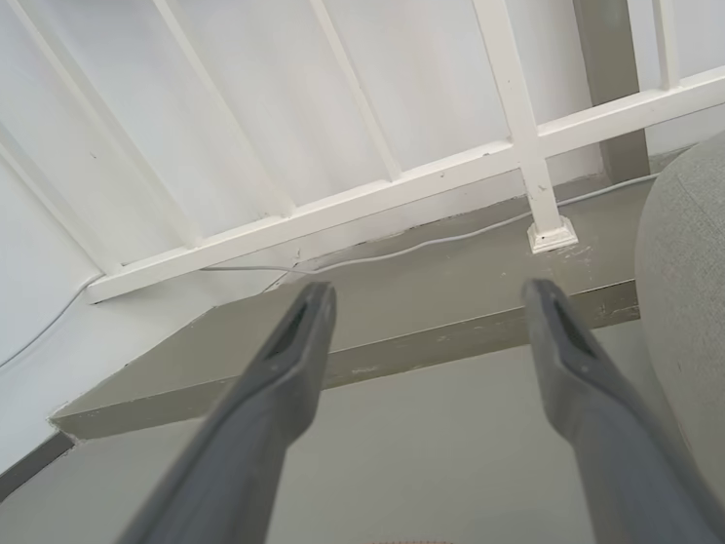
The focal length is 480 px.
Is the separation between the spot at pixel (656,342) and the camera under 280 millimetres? No.
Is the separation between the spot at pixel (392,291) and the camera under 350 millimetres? No.
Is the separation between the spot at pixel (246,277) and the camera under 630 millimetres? No.
